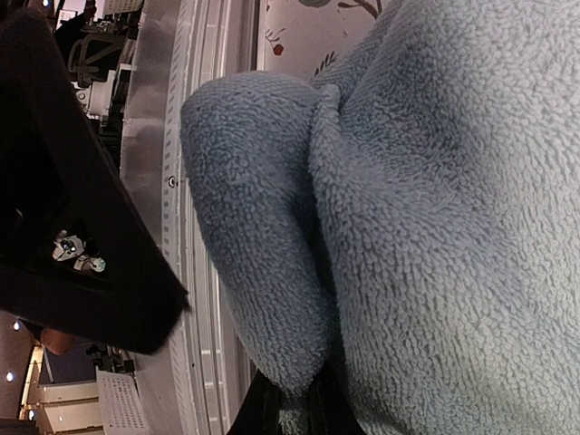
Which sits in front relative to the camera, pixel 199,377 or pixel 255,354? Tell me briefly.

Should be pixel 255,354.

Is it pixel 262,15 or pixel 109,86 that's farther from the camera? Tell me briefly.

Pixel 109,86 is more distant.

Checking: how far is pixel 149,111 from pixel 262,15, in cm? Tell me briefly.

Looks like 26.6 cm.

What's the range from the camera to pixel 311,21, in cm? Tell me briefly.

Somewhere near 11.4 cm.

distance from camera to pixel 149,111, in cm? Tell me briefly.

The camera is 35.2 cm from pixel 149,111.

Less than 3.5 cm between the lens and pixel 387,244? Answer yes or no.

No.

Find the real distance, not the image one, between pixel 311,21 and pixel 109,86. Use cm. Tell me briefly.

About 87.9 cm.

